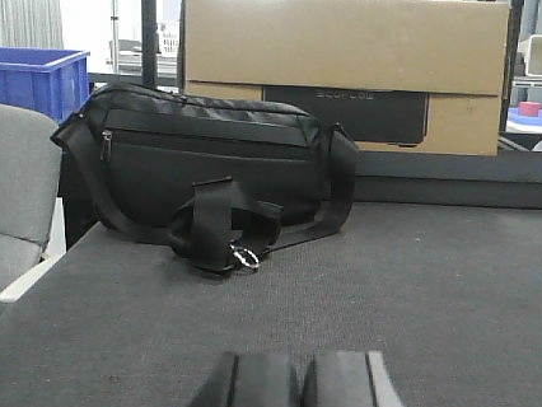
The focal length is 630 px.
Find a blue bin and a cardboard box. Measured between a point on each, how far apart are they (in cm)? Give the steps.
Blue bin: pixel (42, 80), depth ~ 132.3 cm
Cardboard box: pixel (407, 71), depth ~ 87.4 cm
Offset in the image plane ~ 68.5 cm
Depth offset = 132.3 - 87.4 = 44.9 cm
Total distance = sqrt(offset in the image plane**2 + depth offset**2) = sqrt(68.5**2 + 44.9**2) = 81.9 cm
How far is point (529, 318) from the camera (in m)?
0.55
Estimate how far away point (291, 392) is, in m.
0.09
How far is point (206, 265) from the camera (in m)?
0.61
